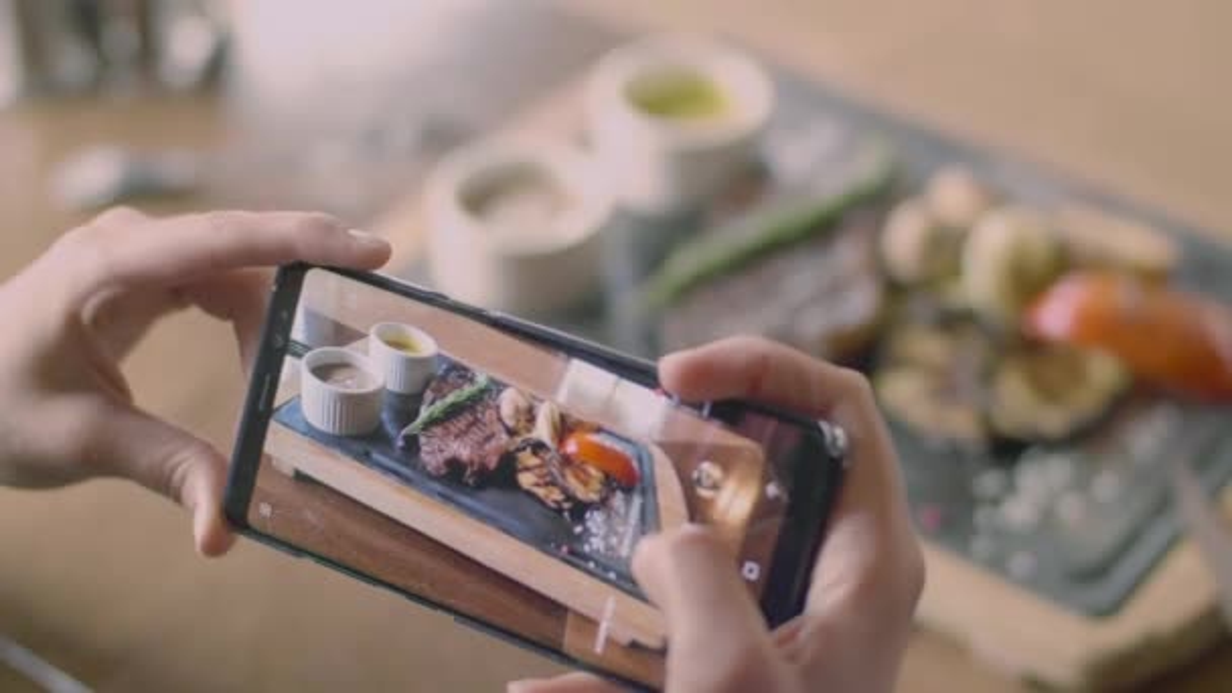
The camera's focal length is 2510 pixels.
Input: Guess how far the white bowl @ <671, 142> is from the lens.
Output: ~41.4 inches
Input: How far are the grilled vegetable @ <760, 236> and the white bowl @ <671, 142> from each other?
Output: ~2.3 inches
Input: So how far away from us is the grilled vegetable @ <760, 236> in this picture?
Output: ~40.6 inches
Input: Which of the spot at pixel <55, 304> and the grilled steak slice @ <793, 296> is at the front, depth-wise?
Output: the spot at pixel <55, 304>
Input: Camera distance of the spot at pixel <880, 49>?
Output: ~47.1 inches
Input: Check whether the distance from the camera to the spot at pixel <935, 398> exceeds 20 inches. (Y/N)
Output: Y
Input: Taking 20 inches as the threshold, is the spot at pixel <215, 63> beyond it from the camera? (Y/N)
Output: Y
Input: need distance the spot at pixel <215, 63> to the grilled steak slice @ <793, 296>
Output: ~11.8 inches
